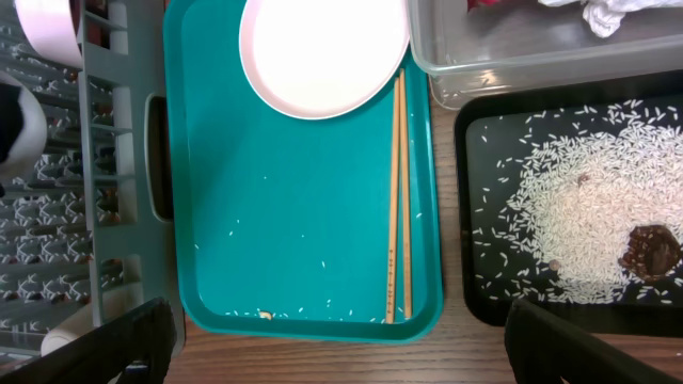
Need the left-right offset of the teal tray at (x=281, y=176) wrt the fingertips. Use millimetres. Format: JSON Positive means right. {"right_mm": -65}
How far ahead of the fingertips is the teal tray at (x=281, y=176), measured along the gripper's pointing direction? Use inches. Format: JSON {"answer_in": 11.0}
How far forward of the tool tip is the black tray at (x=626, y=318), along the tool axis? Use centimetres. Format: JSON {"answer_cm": 13.6}
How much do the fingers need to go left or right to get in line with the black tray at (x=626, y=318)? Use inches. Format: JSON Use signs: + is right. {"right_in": 9.0}
